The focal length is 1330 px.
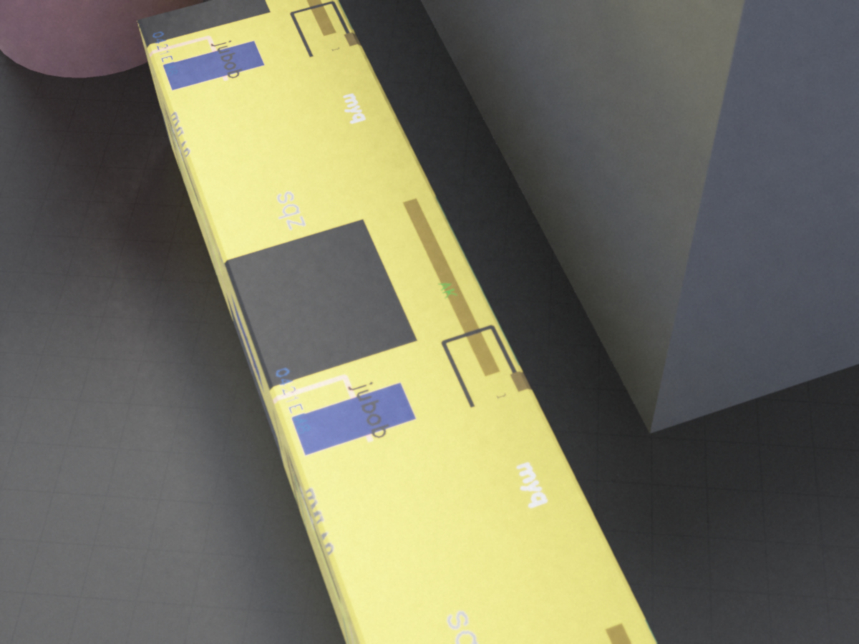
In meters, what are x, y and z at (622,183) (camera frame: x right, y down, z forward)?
(0.036, -0.026, 0.247)

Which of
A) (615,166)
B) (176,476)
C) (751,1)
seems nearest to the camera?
(751,1)

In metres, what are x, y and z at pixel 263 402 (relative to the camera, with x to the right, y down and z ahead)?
(-0.034, 0.017, 0.272)

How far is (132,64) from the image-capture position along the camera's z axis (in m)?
0.341

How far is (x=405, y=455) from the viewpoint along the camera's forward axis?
0.228 metres

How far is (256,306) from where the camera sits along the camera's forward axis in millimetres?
247

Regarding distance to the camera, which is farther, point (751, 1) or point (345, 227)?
point (345, 227)

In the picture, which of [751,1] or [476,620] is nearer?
[751,1]

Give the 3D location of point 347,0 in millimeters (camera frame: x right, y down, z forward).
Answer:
(-22, -86, 354)

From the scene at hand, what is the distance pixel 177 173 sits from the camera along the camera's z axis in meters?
0.320

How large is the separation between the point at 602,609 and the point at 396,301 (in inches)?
2.75

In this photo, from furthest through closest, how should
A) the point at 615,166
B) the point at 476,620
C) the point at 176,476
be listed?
1. the point at 176,476
2. the point at 615,166
3. the point at 476,620

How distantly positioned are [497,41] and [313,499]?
12.3cm

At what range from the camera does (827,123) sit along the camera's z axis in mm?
210

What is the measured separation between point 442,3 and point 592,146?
9.3 centimetres

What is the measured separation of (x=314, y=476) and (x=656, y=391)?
7.6 cm

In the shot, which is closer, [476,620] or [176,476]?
[476,620]

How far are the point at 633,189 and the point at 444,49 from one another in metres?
0.115

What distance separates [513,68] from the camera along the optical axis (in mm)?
292

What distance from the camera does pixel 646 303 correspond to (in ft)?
0.833

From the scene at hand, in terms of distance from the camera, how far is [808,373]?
27.9 cm

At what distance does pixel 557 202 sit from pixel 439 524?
9.5 cm

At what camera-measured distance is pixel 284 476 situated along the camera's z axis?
272 mm
